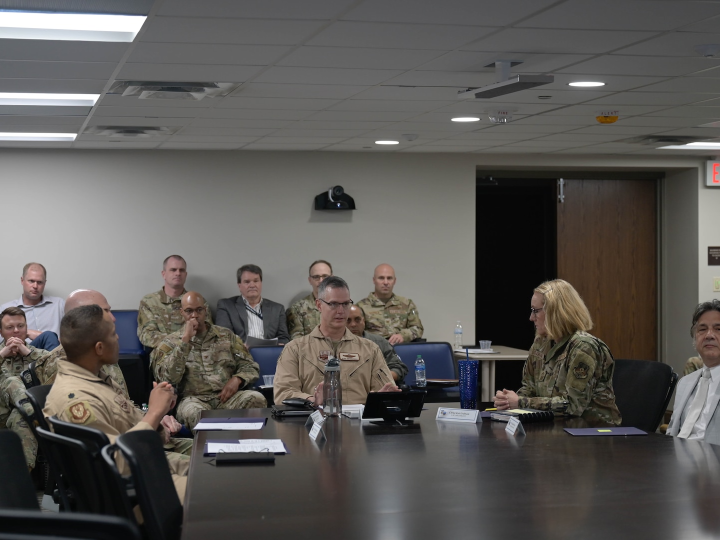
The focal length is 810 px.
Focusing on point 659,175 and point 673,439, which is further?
point 659,175

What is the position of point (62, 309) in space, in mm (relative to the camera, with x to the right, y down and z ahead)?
(-2848, 376, 7805)

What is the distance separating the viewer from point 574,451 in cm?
287

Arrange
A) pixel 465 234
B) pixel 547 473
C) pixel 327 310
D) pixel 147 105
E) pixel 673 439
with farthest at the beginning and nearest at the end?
pixel 465 234
pixel 147 105
pixel 327 310
pixel 673 439
pixel 547 473

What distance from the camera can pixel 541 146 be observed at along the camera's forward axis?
8038 mm

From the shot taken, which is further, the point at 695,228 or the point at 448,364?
the point at 695,228

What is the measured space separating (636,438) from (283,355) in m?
1.93

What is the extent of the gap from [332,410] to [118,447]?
1.73 meters

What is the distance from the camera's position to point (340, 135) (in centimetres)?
736

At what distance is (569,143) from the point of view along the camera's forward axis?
7848 mm

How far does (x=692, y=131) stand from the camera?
7129 millimetres

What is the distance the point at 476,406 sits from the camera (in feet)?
12.6

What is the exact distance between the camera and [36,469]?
571 cm

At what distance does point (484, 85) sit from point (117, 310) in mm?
4597

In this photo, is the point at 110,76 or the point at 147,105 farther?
the point at 147,105

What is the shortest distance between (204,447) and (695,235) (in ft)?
24.7

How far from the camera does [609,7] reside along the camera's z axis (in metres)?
3.51

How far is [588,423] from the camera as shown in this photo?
11.4 feet

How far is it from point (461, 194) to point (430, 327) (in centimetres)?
150

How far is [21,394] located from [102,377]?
254 cm

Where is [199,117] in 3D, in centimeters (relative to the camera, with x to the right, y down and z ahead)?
(-124, -118, 629)

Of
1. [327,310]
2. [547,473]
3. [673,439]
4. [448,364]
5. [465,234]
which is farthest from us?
[465,234]

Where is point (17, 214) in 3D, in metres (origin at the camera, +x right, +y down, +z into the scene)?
(-3.38, -0.55, 8.04)
